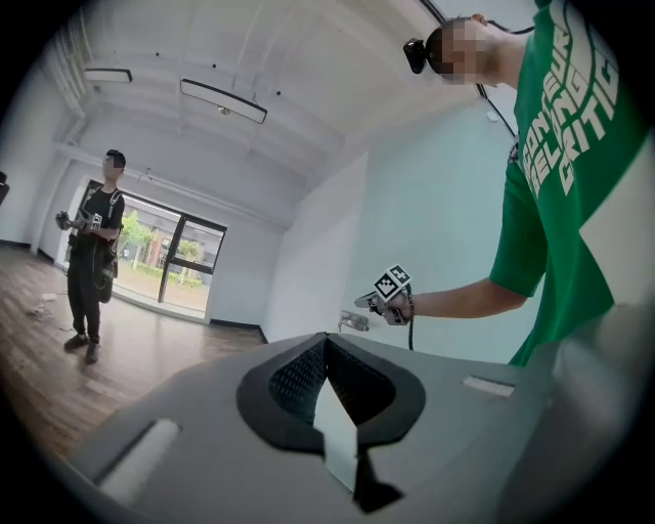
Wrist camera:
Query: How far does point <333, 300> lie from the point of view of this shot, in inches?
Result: 45.7
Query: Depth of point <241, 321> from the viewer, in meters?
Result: 2.378
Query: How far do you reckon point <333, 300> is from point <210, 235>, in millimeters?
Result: 2517
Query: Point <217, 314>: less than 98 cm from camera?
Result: no
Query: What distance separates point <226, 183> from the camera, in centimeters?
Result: 221.0
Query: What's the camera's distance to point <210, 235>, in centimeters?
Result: 233.5
